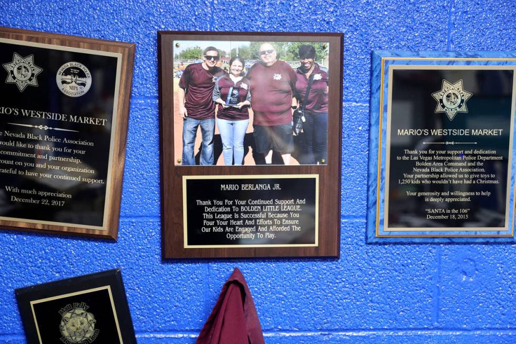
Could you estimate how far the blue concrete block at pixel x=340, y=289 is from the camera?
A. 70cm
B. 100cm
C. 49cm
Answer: A
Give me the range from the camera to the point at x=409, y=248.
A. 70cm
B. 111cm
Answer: A
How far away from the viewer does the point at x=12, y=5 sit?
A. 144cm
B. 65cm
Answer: B
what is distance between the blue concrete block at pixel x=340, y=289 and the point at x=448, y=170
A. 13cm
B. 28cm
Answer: B
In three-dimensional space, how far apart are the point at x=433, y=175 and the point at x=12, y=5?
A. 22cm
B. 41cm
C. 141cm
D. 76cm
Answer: D
